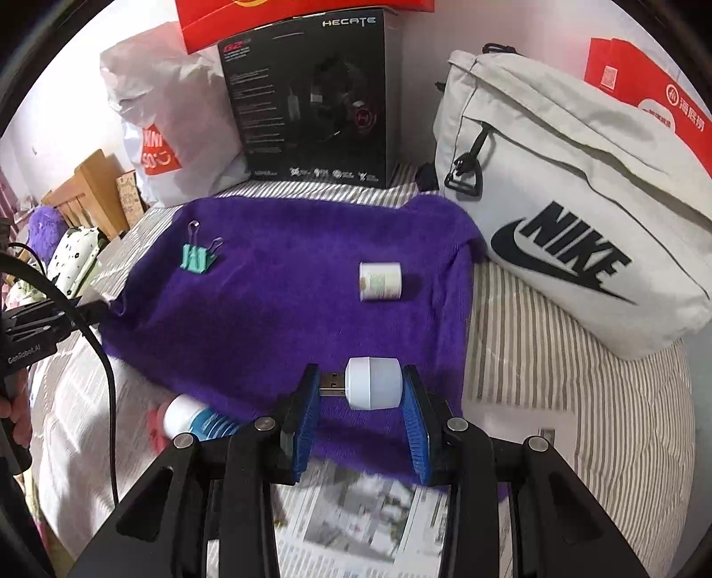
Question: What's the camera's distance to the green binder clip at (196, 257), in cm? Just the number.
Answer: 25.3

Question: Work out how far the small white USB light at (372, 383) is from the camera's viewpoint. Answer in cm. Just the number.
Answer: 10.6

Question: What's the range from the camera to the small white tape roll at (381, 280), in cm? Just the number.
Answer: 20.6

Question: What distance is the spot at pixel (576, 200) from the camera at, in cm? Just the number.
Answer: 14.7

